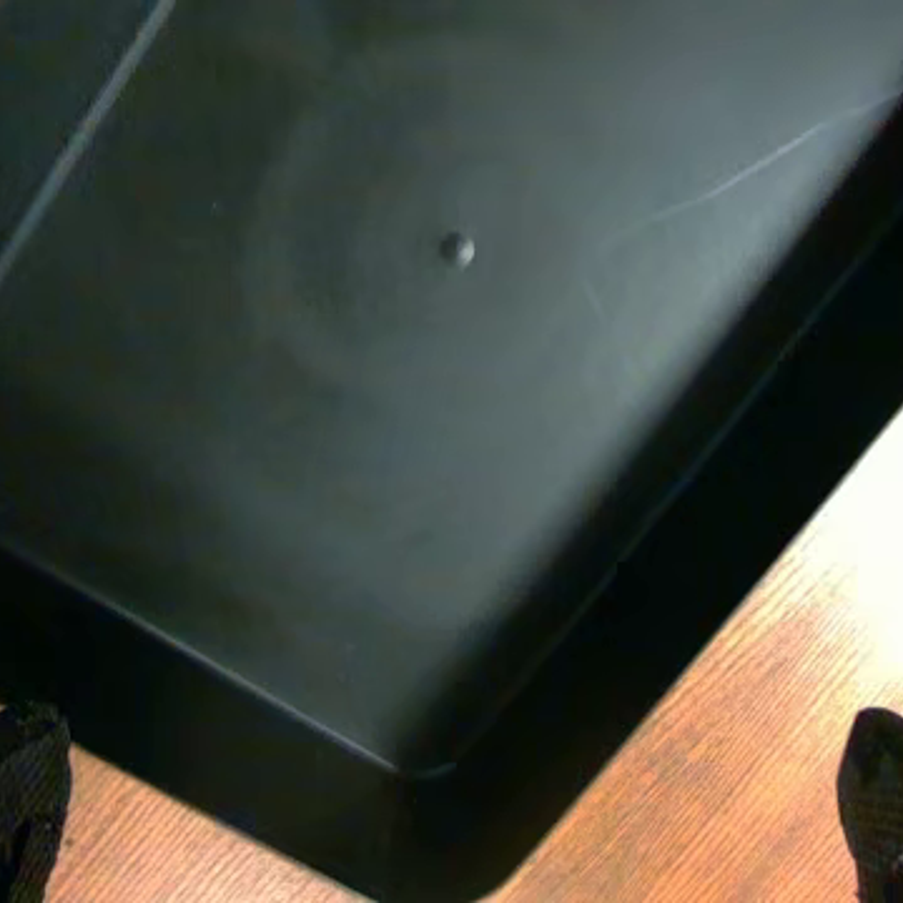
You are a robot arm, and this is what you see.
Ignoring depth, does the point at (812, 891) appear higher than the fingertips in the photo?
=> no
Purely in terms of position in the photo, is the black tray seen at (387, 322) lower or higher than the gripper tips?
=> higher
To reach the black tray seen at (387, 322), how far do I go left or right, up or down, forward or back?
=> left by 16 millimeters, up by 17 millimeters, forward by 122 millimeters
